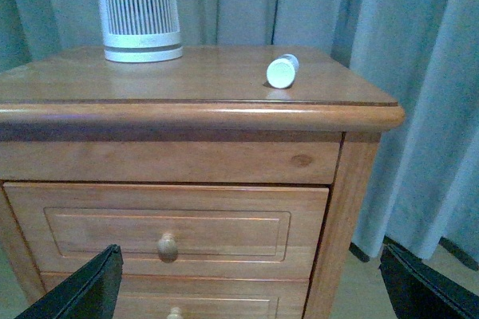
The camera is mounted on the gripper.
* **fingertips to the small white medicine bottle at (281, 71):** right 0.052 m; up 0.007 m; forward 0.273 m
